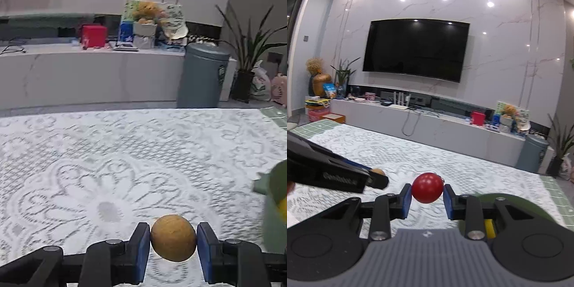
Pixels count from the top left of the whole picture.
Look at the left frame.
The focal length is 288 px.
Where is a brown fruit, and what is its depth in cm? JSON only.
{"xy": [174, 237], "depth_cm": 15.0}
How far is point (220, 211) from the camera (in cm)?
36.4
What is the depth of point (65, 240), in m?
0.28
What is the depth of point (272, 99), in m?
2.20
